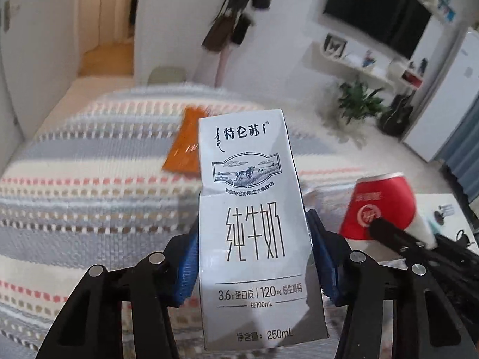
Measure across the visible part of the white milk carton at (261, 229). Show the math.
Real size ~ 5.4 cm
Endpoints: (198, 237), (307, 224)
Size in pixels = sqrt((307 - 198)**2 + (237 - 224)**2) = 110 px
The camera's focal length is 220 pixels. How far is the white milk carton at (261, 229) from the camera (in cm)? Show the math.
Depth = focal length * real size / size in pixels = 220 * 5.4 / 110 = 10.8 cm
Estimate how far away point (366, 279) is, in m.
0.063
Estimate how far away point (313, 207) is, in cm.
24.5
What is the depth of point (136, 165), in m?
0.212
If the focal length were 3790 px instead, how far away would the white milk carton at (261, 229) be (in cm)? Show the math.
Depth = focal length * real size / size in pixels = 3790 * 5.4 / 110 = 186.1 cm
